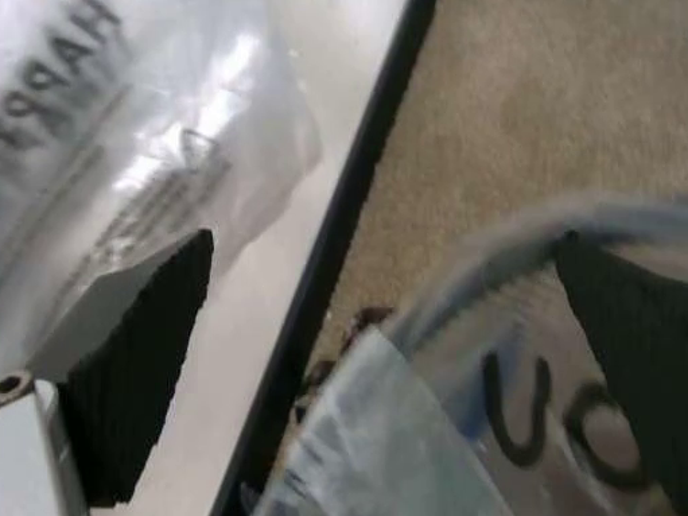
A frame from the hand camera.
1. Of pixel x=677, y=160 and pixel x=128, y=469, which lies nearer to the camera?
pixel x=128, y=469
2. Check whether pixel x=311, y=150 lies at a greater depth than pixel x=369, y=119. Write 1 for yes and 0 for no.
0
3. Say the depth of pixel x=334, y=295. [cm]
48.2
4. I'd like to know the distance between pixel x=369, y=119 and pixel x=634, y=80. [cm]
27.1
